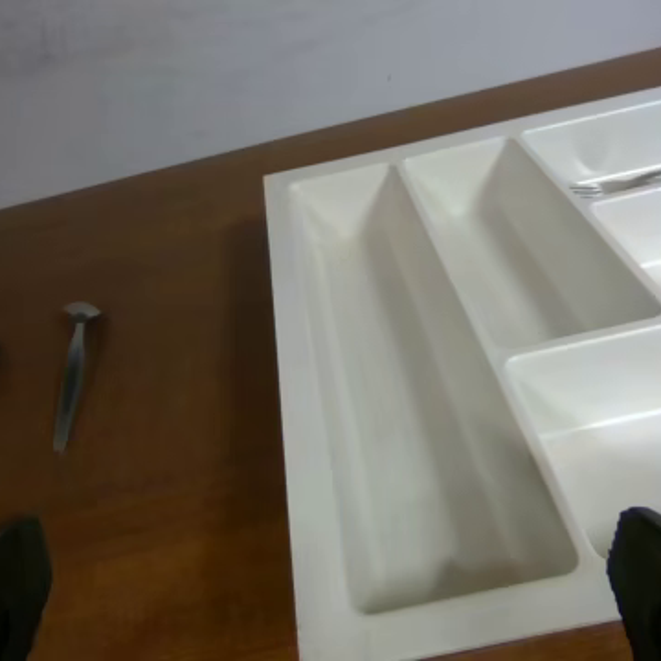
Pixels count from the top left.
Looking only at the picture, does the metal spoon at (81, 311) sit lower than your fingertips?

Nope.

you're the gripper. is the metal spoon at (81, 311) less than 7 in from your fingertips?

Nope.

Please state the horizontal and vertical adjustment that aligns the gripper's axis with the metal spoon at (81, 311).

7.2 in to the left / 4.0 in down.

